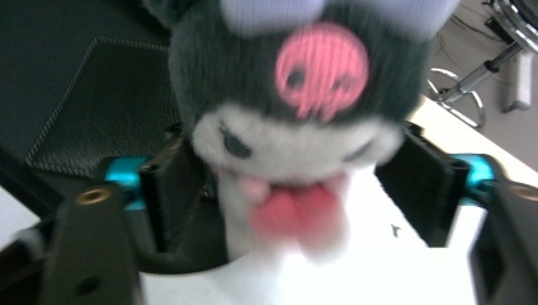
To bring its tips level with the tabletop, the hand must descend 6.8 centimeters.
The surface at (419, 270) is 0.0 centimeters above the tabletop.
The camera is 16.9 centimeters above the tabletop.
